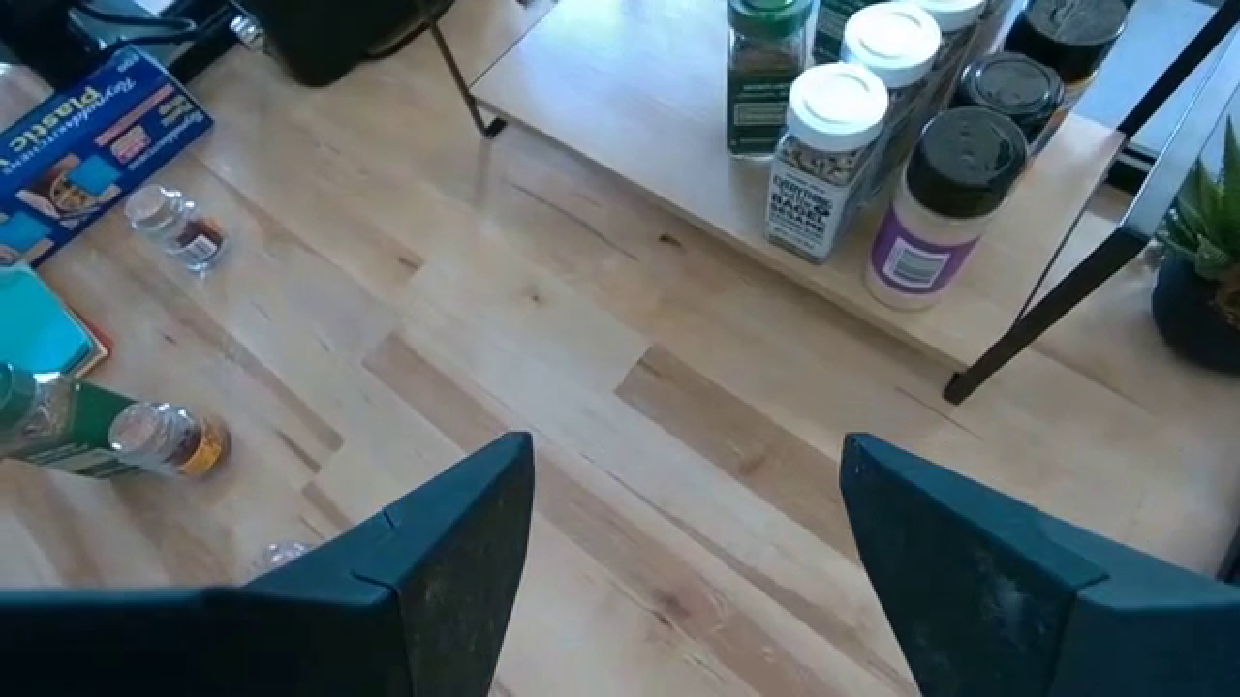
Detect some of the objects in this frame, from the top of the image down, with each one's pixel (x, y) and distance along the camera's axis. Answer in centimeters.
- green lid spice jar: [768, 37]; 32.6 cm
- white lid spice jar: [899, 43]; 29.9 cm
- black lid spice jar: [1014, 86]; 28.4 cm
- white lid spice jar: [836, 113]; 28.6 cm
- white lid spice jar: [965, 163]; 26.6 cm
- small clear spice jar: [167, 217]; 44.9 cm
- green potted plant: [1196, 295]; 33.2 cm
- green lid spice jar: [62, 423]; 36.1 cm
- small clear spice jar: [163, 438]; 37.9 cm

